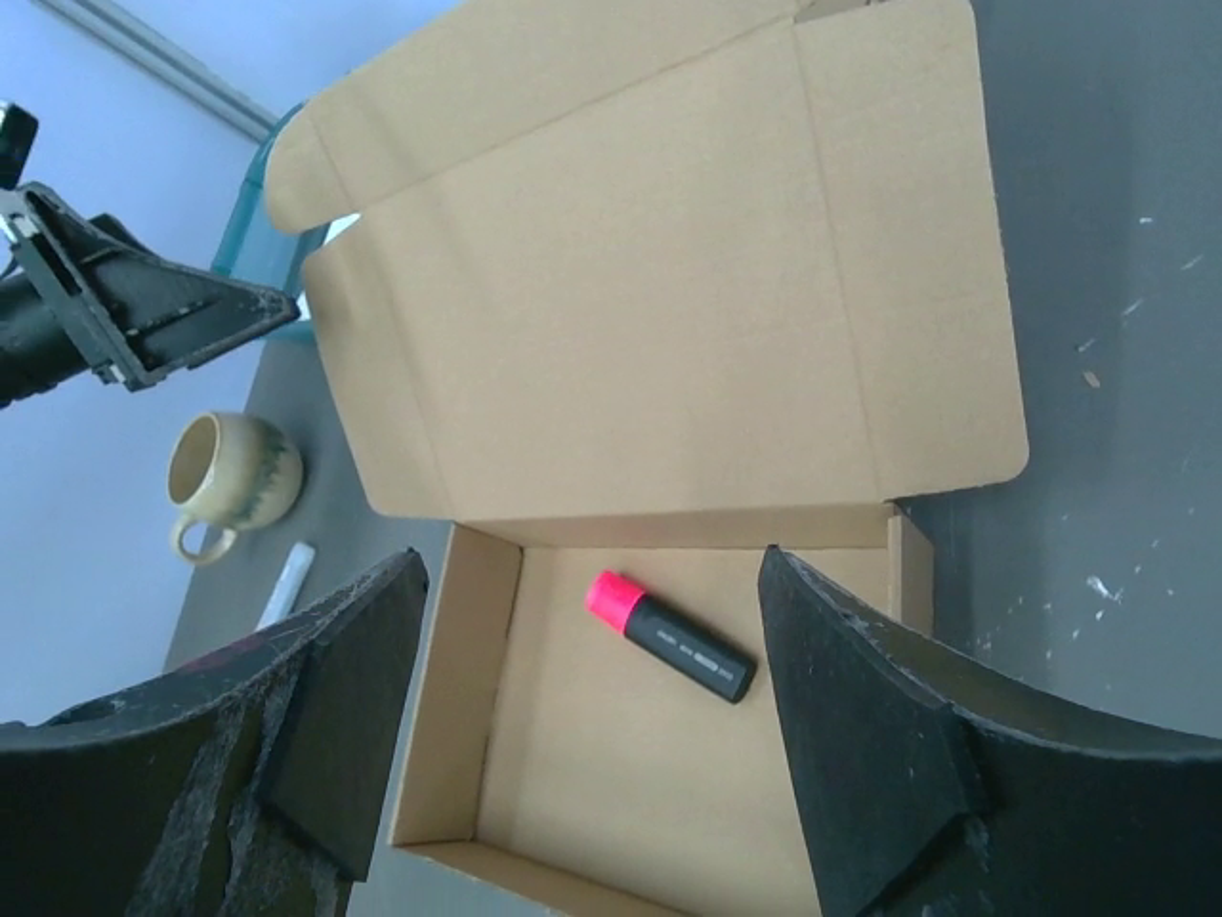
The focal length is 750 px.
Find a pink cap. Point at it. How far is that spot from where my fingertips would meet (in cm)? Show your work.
Where the fingertips would meet: pixel (592, 566), depth ≈ 14.9 cm
Pink cap: pixel (613, 597), depth ≈ 41.1 cm
Ahead = object depth - fingertip depth = 41.1 - 14.9 = 26.2 cm
Right of the fingertips ≈ 0.5 cm
Down from the fingertips ≈ 5.2 cm
Distance = √(ahead² + right² + down²) = √(26.2² + 0.5² + 5.2²) = 26.7 cm
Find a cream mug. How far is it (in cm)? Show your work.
Position in the image: (235, 469)
Edge pixels: (168, 489), (298, 489)
Size in pixels = 298 - 168 = 130 px
Physical size ≈ 11.1 cm
Distance from the camera = focal length · physical size / size in pixels = 750 · 11.1 / 130 = 64.0 cm
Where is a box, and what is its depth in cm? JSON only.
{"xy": [659, 304], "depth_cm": 32.1}
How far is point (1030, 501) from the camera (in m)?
0.320
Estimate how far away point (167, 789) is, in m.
0.060
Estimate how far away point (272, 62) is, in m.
0.746
